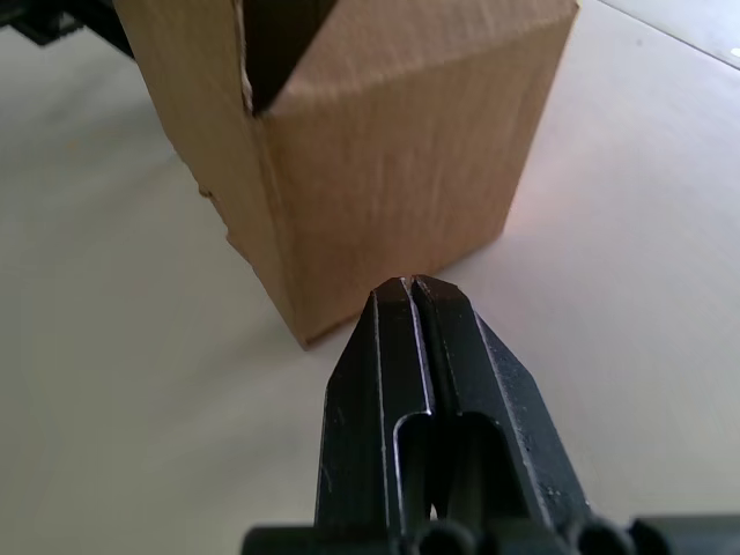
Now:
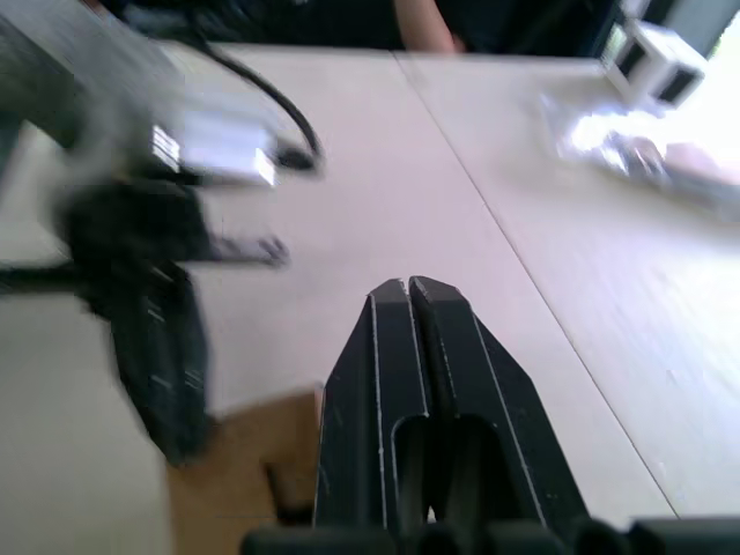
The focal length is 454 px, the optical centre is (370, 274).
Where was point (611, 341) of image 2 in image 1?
out of view
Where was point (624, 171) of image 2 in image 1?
out of view
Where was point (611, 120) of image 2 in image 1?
out of view
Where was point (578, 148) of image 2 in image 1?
out of view
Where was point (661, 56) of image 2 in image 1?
out of view
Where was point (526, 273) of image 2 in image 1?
out of view
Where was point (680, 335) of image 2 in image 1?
out of view
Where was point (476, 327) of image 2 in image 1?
on the gripper
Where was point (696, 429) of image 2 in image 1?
out of view
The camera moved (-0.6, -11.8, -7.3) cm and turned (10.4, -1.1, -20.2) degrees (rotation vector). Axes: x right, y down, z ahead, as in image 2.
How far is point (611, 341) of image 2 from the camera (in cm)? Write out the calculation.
In image 1: out of view, so can't triangulate
Depth ≈ 31.6 cm
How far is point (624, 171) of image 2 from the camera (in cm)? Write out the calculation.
In image 1: out of view, so can't triangulate
Depth ≈ 46.9 cm
